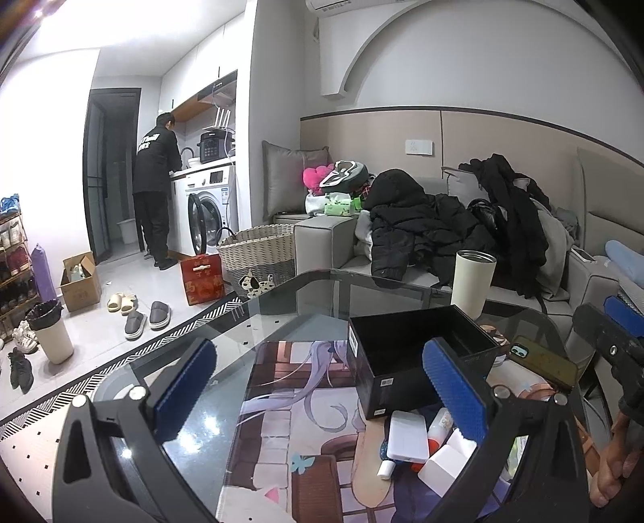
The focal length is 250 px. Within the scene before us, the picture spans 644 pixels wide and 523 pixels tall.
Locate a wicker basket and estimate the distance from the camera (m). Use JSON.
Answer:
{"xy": [262, 254], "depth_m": 1.189}

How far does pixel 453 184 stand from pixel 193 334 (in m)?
1.20

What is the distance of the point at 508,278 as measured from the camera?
2.384 feet

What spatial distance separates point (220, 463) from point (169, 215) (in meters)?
2.58

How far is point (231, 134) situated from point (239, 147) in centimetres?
37.1

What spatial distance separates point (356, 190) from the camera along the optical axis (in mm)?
1363

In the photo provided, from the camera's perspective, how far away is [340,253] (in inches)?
39.49

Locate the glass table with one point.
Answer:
[226, 322]

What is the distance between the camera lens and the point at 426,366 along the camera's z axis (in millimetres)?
101

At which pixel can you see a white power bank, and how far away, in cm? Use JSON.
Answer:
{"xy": [407, 437], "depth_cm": 18.9}

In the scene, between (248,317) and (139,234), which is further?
(139,234)

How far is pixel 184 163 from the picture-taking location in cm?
247.1

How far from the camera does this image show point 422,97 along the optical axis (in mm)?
1192

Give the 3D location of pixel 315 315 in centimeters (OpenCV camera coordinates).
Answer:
(-1.0, 9.9, 51.4)

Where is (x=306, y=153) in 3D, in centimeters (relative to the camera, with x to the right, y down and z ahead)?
(-9.1, -75.5, 151.1)

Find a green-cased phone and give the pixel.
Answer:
(543, 360)

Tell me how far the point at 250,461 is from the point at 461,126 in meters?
1.67

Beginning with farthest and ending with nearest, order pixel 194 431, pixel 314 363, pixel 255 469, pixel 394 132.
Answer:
pixel 394 132 > pixel 314 363 > pixel 194 431 > pixel 255 469

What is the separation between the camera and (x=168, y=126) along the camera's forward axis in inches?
72.25

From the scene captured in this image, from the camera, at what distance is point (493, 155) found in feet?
3.04

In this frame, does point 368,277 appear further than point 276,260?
No
